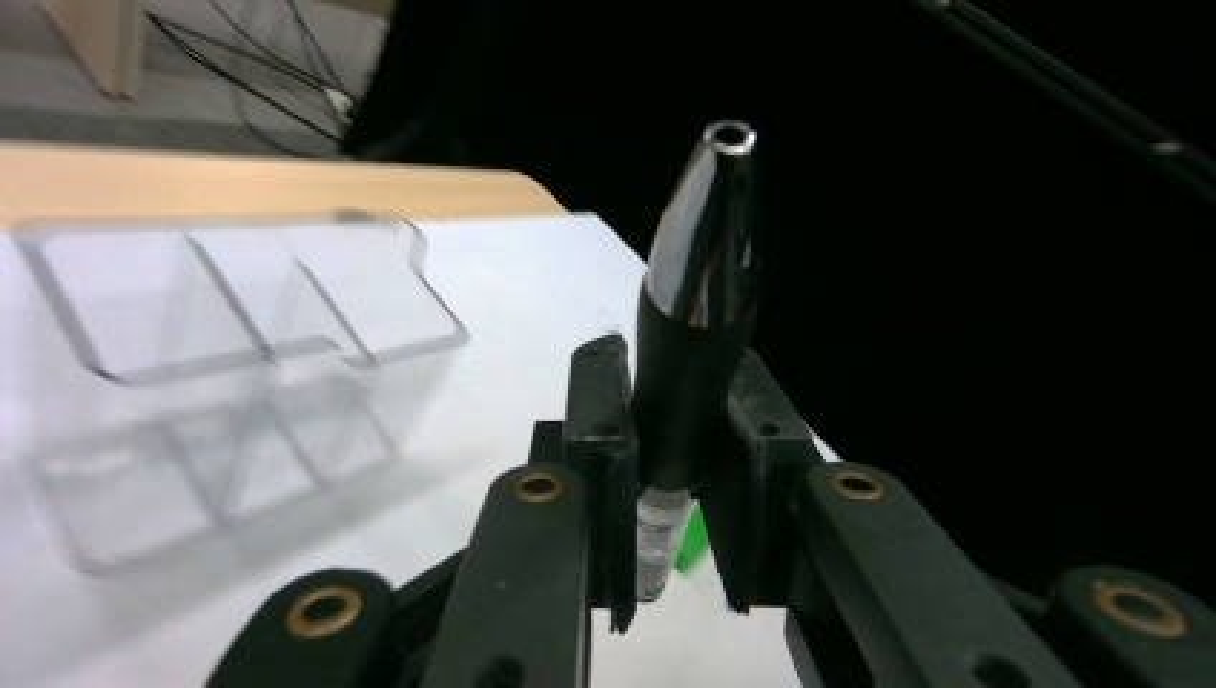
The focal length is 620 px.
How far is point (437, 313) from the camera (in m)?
0.26
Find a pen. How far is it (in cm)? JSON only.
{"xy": [704, 265], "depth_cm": 6.8}
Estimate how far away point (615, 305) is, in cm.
52.0
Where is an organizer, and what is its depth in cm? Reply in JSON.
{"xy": [239, 328], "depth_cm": 19.5}
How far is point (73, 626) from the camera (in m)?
0.20
